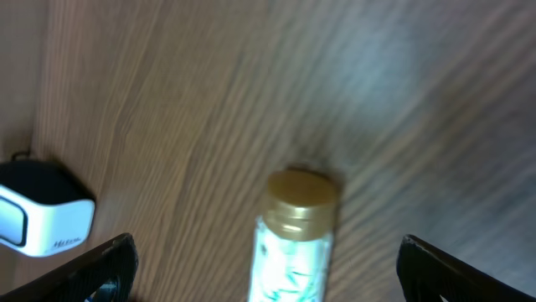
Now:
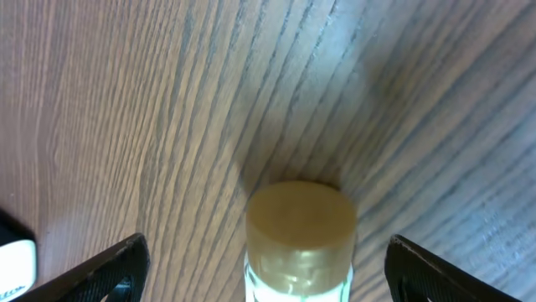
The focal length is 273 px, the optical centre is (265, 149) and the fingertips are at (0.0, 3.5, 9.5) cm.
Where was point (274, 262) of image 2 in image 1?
[278, 213]
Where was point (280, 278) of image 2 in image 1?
[280, 226]
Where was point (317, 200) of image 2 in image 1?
[312, 183]
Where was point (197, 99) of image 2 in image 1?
[239, 106]
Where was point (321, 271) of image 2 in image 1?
[306, 223]
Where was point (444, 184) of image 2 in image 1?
[401, 182]
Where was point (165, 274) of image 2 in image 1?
[194, 239]
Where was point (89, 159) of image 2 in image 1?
[151, 143]
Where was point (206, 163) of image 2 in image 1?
[239, 154]
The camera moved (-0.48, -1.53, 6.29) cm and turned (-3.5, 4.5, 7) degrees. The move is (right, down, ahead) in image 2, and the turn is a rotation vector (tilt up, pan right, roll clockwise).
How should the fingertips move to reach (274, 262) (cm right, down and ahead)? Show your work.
In image 1: (278, 213)
Lens distortion: small
Corrected for the turn = (278, 213) rotated by (3.5, -4.5, -7) degrees = (263, 195)
Shift in y = 195 − 262 = -67 px
Pixels from centre = 195 − 149 = 46 px
Depth = (focal length × move down − pixels from centre × move ahead) / shift = (273 × (-1.53) − 46 × 6.29) / (-67) = (-417.69 − 289.34) / (-67) = -707.03 / (-67) = 10.6 cm
Right of the camera = (x − centre x) × depth / focal length = (274 − 265) × 10.6 / 273 = 0.3 cm
Down from the camera = (y − centre y) × depth / focal length = (262 − 149) × 10.6 / 273 = 4.4 cm
Offset = (right, down, depth) − fingertips = (0.3, 4.4, 10.6) − (0.0, 3.5, 9.5) = (0.3, 0.9, 1.1) cm
Between the fingers? maybe
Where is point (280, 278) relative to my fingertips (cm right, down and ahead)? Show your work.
In image 1: (280, 226)
Lens distortion: small
Corrected for the turn = (280, 226) rotated by (3.5, -4.5, -7) degrees = (267, 207)
Shift in y = 207 − 278 = -71 px
Pixels from centre = 207 − 149 = 58 px
Depth = (focal length × move down − pixels from centre × move ahead) / shift = (273 × (-1.53) − 58 × 6.29) / (-71) = (-417.69 − 364.82) / (-71) = -782.51 / (-71) = 11.0 cm
Right of the camera = (x − centre x) × depth / focal length = (280 − 265) × 11.0 / 273 = 0.6 cm
Down from the camera = (y − centre y) × depth / focal length = (278 − 149) × 11.0 / 273 = 5.2 cm
Offset = (right, down, depth) − fingertips = (0.6, 5.2, 11.0) − (0.0, 3.5, 9.5) = (0.6, 1.7, 1.5) cm
Between the fingers? no
